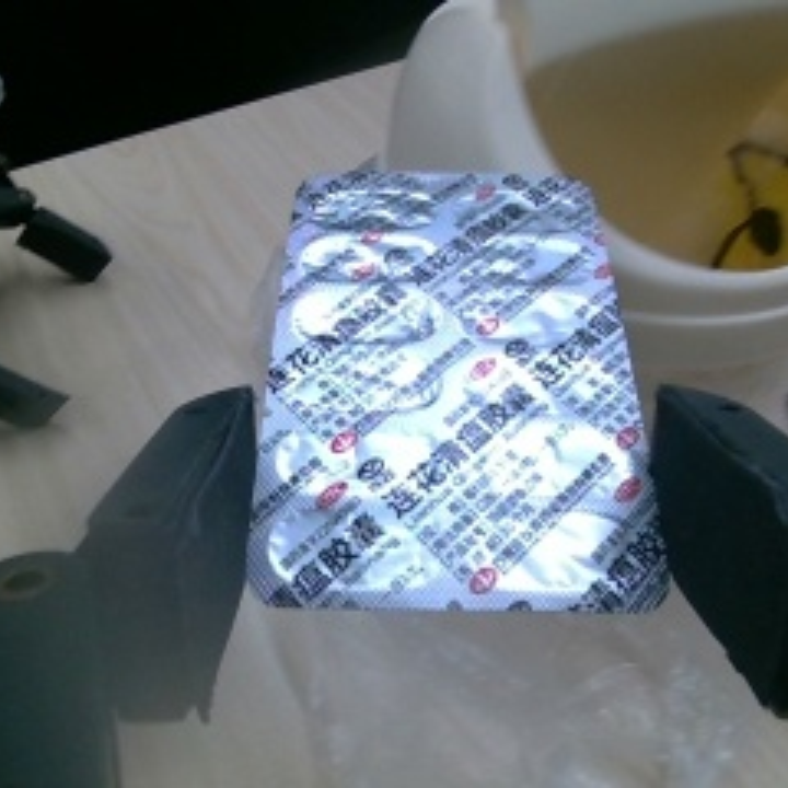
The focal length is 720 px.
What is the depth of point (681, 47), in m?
0.18
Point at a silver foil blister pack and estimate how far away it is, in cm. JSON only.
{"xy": [454, 490], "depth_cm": 9.3}
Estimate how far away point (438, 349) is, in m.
0.11
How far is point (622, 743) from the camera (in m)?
0.23
